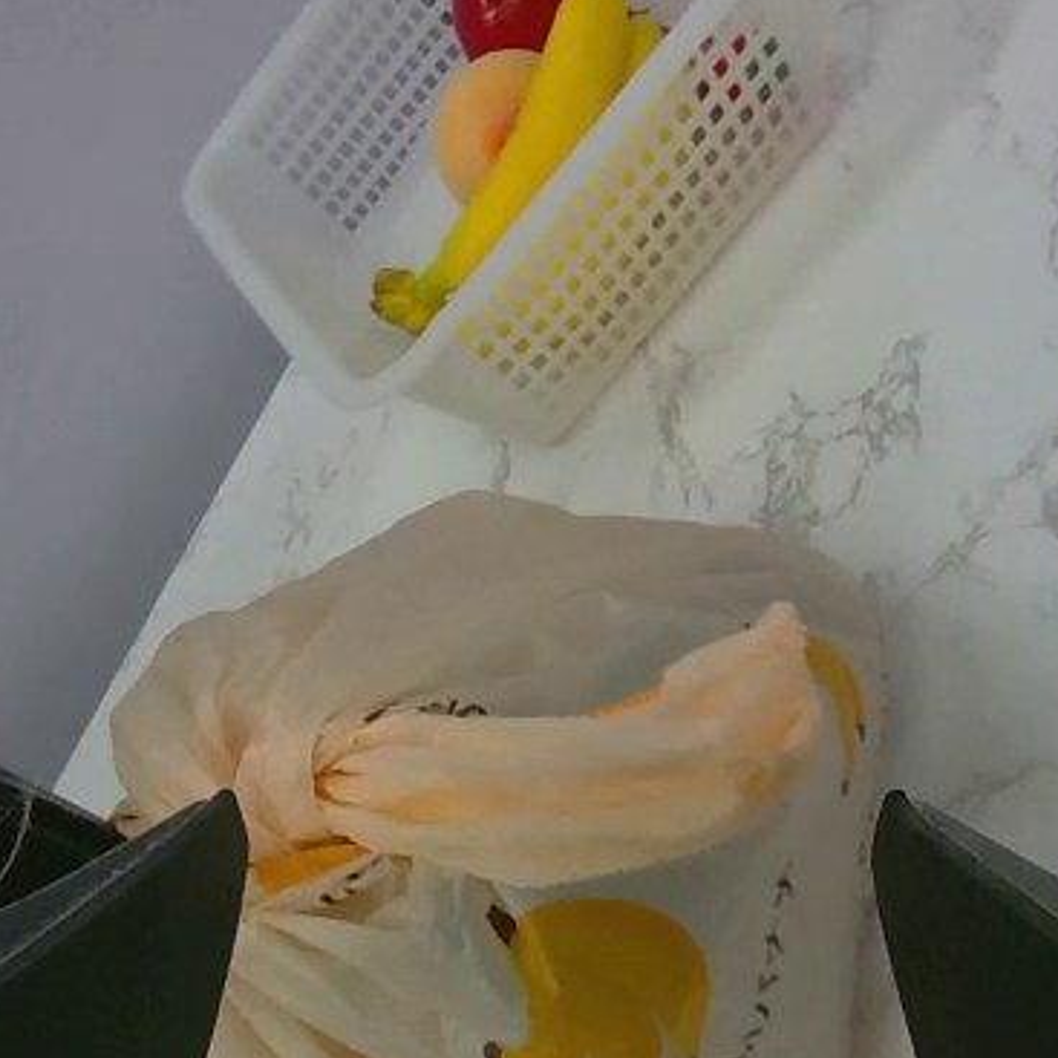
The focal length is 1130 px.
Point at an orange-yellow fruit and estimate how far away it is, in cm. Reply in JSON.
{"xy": [482, 99], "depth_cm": 50.5}
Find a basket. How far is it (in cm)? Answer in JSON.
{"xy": [309, 191], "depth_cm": 67.2}
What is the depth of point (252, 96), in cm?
63.9
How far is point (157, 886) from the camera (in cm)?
11.8
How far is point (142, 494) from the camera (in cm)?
74.1
